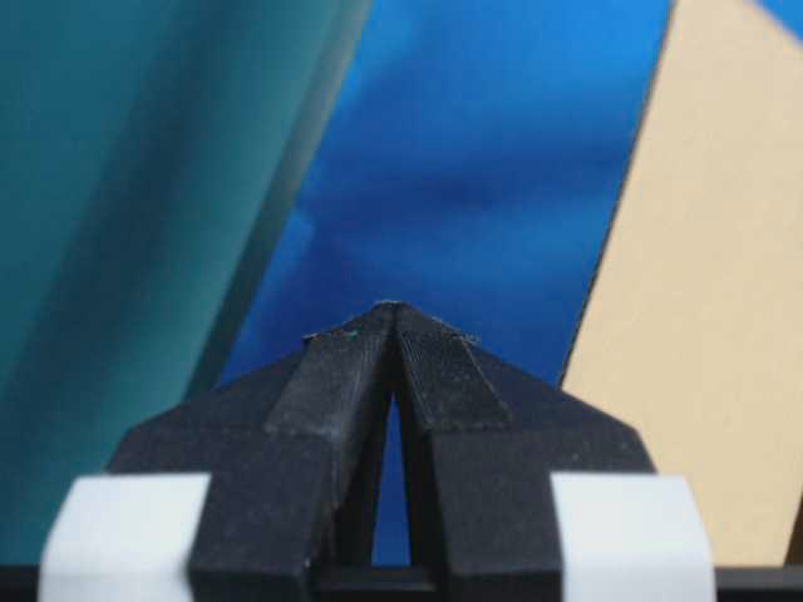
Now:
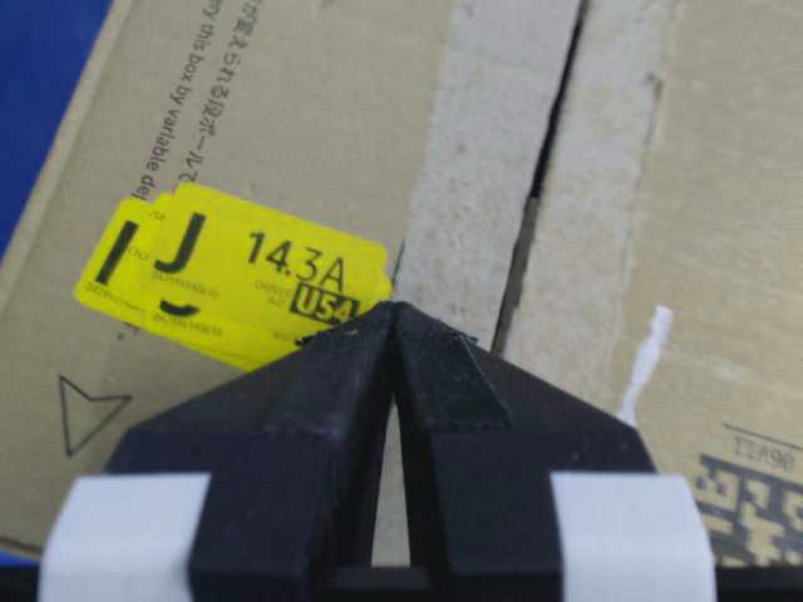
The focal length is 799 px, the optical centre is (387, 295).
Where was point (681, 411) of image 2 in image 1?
out of view
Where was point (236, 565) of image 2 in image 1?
on the gripper
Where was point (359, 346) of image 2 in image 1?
on the gripper
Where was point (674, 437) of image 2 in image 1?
out of view
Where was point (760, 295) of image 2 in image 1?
out of view
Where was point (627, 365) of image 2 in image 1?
out of view
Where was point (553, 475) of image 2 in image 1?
on the gripper
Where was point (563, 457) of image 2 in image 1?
on the gripper
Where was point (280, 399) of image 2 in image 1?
on the gripper
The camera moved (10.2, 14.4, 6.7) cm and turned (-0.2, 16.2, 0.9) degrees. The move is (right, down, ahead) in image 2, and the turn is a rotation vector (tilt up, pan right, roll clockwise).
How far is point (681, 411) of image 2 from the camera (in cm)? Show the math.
In image 1: out of view, so can't triangulate
Depth ≈ 20.4 cm
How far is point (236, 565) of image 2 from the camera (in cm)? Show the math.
In image 1: it moves with the camera, so can't triangulate
Depth ≈ 6.3 cm
